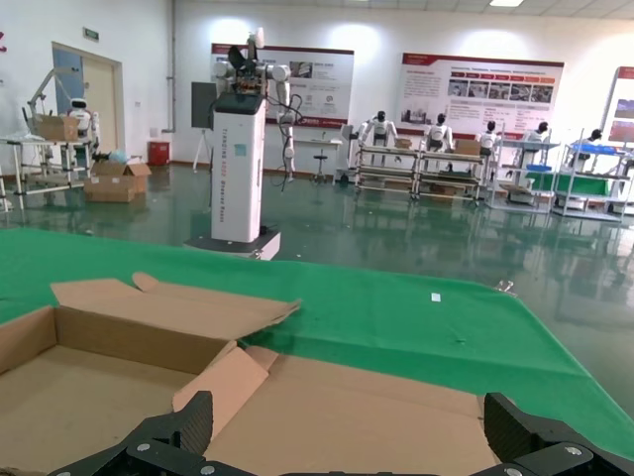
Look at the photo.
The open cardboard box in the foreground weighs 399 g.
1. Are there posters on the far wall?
Yes, there are.
2. What's the depth to the point at (67, 396)?
0.40m.
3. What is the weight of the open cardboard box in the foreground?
The open cardboard box weighs 399 g.
4. For this image, is the empty box at pixel (59, 373) less than 0.63m away from the camera? Yes or no?
Yes.
5. Distance of the point at (404, 150) from the lens?
6.06m.
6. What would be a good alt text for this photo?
An open cardboard box on a green cloth, with several robots standing in a large room behind it.
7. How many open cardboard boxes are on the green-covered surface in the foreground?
There is one open cardboard box on the green-covered surface.
